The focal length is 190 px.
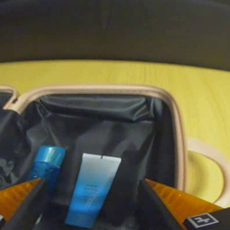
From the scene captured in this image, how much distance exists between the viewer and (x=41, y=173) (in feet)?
0.67

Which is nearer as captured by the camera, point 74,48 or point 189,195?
point 189,195

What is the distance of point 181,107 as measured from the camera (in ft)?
1.03

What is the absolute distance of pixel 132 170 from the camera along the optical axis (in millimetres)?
219

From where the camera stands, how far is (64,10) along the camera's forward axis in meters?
0.28

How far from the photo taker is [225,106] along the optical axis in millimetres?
318

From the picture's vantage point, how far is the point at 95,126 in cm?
26.4

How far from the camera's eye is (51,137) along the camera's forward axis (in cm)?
24.9

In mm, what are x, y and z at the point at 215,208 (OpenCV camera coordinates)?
(66, 65, 88)

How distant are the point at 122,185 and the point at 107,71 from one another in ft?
0.91

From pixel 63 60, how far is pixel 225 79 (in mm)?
401

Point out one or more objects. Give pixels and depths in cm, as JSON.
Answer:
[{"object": "blue bottle", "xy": [48, 165], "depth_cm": 21.1}, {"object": "pale tube", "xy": [91, 188], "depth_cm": 20.0}]

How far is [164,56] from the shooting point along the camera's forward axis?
1.279 ft

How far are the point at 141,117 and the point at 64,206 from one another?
0.17 metres

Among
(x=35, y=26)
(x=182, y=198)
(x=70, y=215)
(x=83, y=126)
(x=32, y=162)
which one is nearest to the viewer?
(x=182, y=198)

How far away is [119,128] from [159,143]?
0.214 ft

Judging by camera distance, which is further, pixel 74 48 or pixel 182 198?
pixel 74 48

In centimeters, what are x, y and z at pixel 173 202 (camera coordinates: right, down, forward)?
(4.1, 6.4, 10.4)
